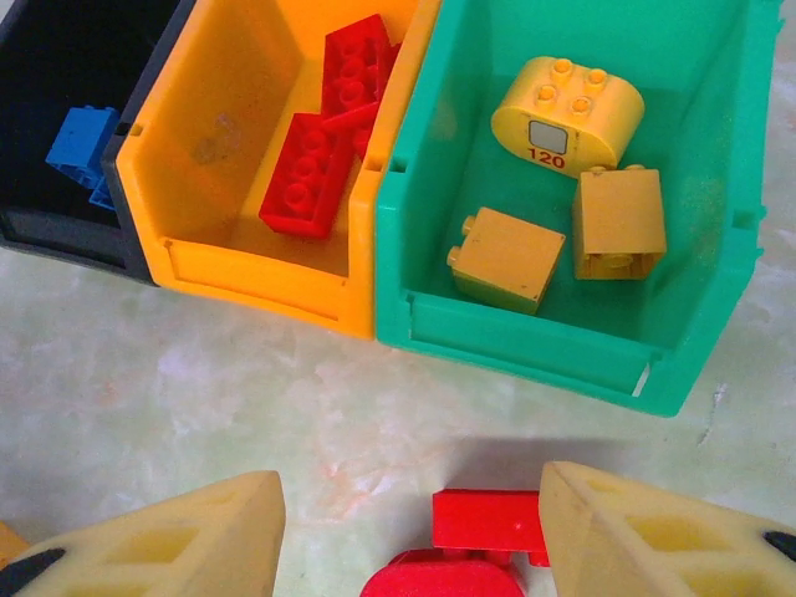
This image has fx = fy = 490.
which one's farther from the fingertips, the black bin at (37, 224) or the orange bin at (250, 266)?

the black bin

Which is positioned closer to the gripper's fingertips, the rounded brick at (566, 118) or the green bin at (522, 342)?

the green bin

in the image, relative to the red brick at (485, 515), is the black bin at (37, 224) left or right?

left

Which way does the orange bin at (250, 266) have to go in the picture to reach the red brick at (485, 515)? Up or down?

down

